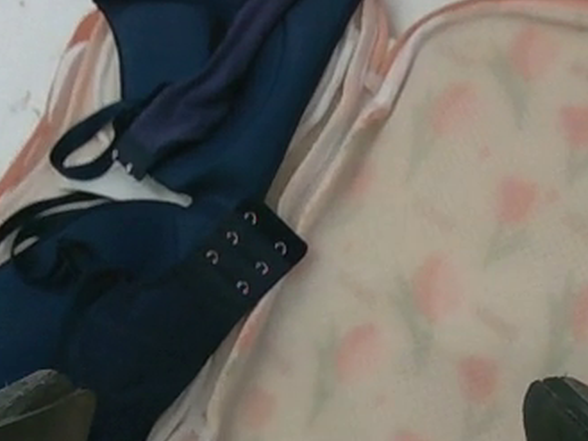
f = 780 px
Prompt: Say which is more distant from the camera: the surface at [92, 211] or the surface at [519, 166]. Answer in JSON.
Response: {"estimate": "surface at [92, 211]"}

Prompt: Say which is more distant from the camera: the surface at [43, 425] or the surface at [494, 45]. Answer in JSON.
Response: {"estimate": "surface at [494, 45]"}

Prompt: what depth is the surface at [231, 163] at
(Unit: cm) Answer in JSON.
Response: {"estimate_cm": 36.1}

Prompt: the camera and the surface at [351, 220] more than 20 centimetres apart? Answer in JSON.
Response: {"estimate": true}

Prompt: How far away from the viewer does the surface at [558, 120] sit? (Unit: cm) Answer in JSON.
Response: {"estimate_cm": 34.4}

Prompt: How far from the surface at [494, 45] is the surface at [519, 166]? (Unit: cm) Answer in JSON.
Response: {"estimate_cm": 6.6}

